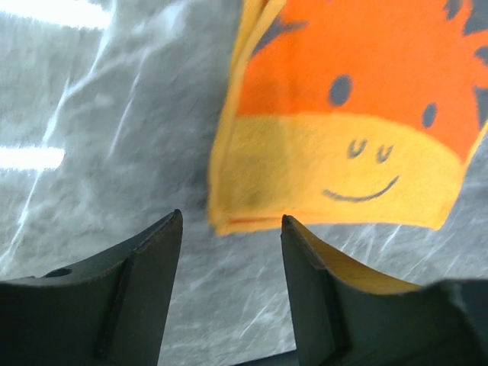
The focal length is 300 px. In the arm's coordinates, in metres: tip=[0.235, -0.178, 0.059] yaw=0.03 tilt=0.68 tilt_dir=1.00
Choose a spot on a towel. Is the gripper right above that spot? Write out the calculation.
Towel: pixel (353, 117)
Spot straight below the gripper: (202, 188)
Error right in the picture: about 0.107 m
Error up in the picture: about 0.042 m
Picture right, in the arm's axes = (cos(yaw), sin(yaw)) = (cos(0.03), sin(0.03)) = (1.000, 0.030)
Picture up, in the arm's axes = (-sin(yaw), cos(yaw)) = (-0.030, 1.000)
Move = error right * picture right + error up * picture up = 0.107 * (1.000, 0.030) + 0.042 * (-0.030, 1.000) = (0.106, 0.045) m
New position = tip + move = (0.235, -0.178) + (0.106, 0.045) = (0.341, -0.133) m
Length of the move = sqrt(0.106^2 + 0.045^2) = 0.115 m
Lined up (within 0.02 m)? 0.115 >= 0.02, so no
